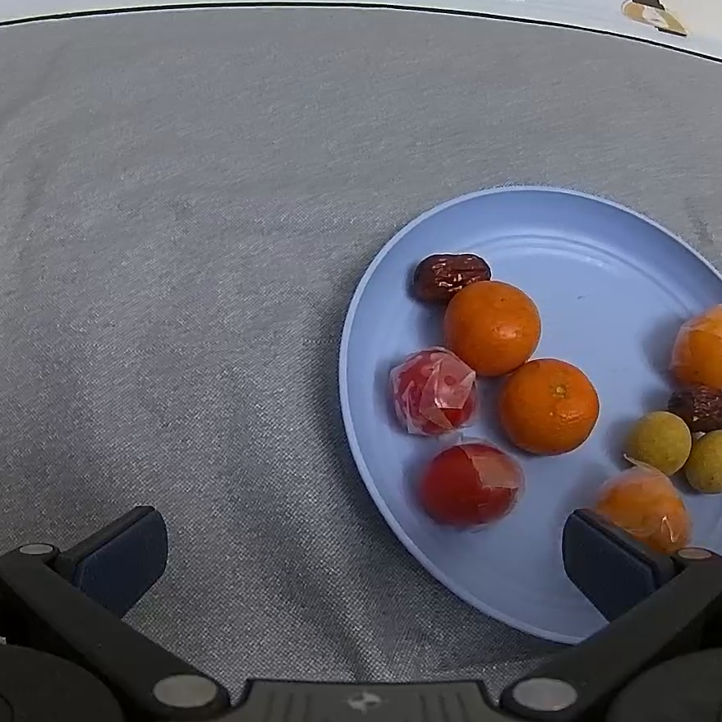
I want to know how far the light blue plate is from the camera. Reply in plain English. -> About 27.4 cm.
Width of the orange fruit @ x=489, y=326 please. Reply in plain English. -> My estimate is 3.7 cm.
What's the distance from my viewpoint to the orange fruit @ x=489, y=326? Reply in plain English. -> The orange fruit @ x=489, y=326 sits about 22.6 cm away.
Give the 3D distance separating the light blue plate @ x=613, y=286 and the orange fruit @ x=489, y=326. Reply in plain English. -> Best guess: 8.8 cm.
